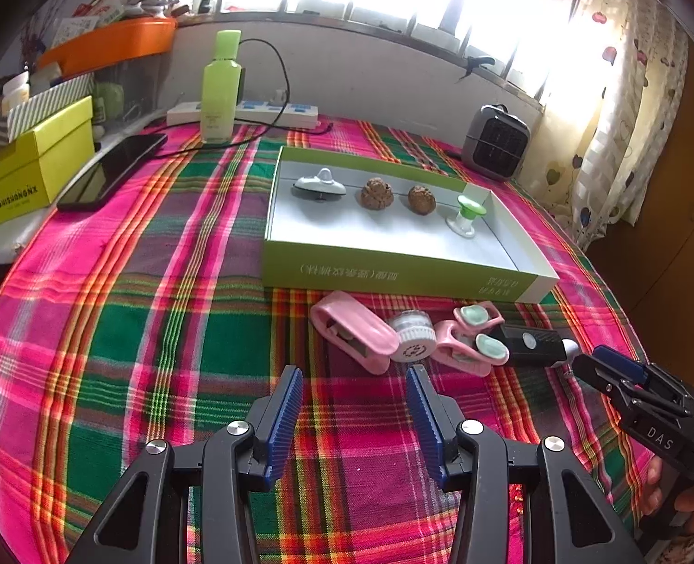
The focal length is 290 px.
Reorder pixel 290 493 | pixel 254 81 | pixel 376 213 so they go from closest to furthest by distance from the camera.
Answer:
pixel 290 493 → pixel 376 213 → pixel 254 81

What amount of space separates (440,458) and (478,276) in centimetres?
14.3

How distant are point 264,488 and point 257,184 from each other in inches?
9.73

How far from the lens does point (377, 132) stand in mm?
476

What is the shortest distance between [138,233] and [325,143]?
10.82 inches

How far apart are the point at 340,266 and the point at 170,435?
0.126m

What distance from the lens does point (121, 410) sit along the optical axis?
0.096 m

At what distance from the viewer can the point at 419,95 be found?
54.9 centimetres

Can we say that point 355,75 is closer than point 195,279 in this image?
No

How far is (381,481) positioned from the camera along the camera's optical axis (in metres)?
0.106

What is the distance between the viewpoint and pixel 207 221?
199 mm

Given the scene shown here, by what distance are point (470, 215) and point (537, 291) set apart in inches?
3.86

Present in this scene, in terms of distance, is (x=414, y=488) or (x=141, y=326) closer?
(x=414, y=488)

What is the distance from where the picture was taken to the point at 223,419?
11.1 centimetres

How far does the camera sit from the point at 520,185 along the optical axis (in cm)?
52.2

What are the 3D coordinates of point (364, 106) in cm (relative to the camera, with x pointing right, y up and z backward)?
(3.6, 40.0, -56.1)

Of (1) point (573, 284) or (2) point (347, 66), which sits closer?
(1) point (573, 284)

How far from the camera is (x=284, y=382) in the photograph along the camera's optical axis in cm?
10.2

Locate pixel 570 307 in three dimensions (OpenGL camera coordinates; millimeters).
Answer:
(242, -24, -239)

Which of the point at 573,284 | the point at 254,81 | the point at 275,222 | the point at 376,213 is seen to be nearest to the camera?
the point at 275,222

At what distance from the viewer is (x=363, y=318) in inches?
5.56

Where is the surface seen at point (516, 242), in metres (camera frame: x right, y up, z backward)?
(0.175, 0.044, -0.257)

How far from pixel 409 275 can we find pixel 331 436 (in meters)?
0.104
